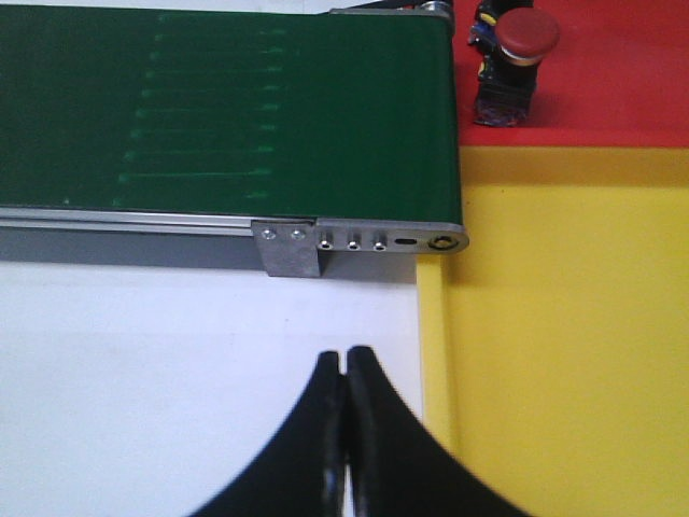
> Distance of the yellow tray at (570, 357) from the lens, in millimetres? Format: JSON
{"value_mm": 311}
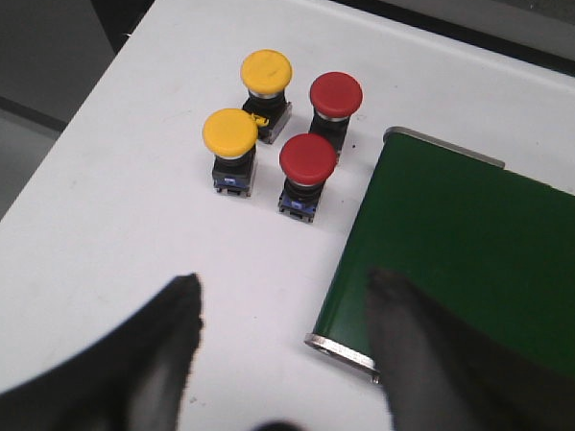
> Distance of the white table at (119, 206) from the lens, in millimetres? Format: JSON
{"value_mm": 381}
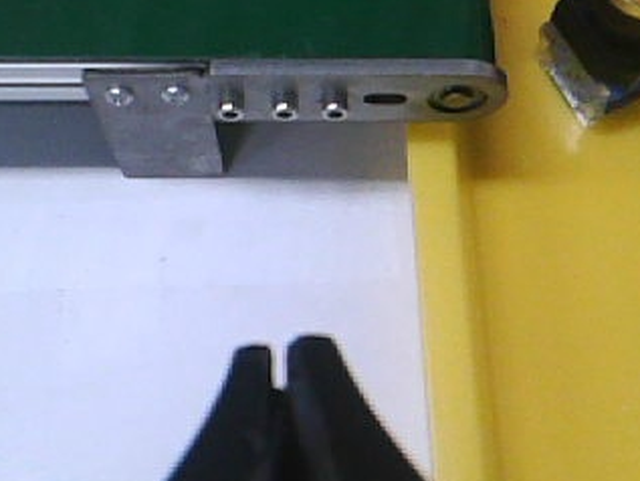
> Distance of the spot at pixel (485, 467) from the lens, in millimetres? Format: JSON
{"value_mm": 270}
